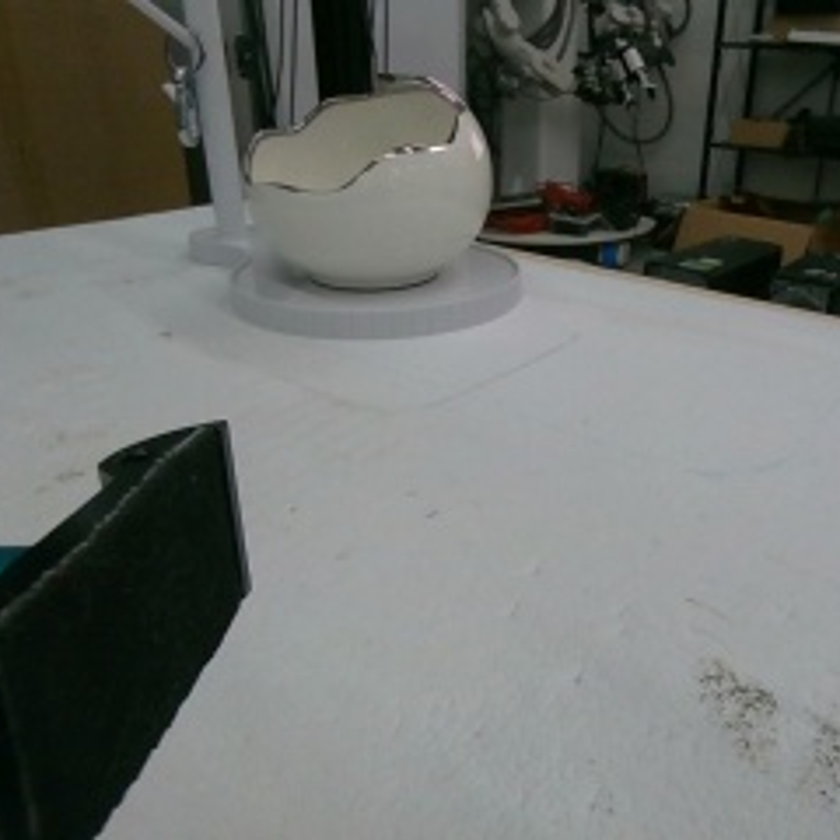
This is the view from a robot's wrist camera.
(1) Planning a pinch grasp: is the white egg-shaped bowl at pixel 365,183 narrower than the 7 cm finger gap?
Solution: no
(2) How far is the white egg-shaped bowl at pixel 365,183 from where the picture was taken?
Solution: In this image, the depth of the white egg-shaped bowl at pixel 365,183 is roughly 14.3 in.
